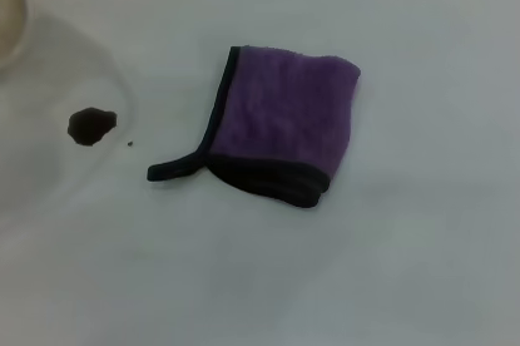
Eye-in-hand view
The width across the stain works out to 35 mm.
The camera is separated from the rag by 577 mm.
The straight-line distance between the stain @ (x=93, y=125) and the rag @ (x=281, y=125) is 154 mm.
